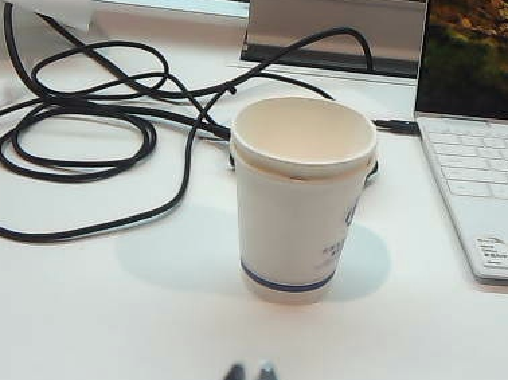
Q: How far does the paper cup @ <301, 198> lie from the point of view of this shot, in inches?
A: 11.2 in
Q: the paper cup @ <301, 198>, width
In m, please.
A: 0.061 m
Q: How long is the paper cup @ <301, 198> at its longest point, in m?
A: 0.110 m
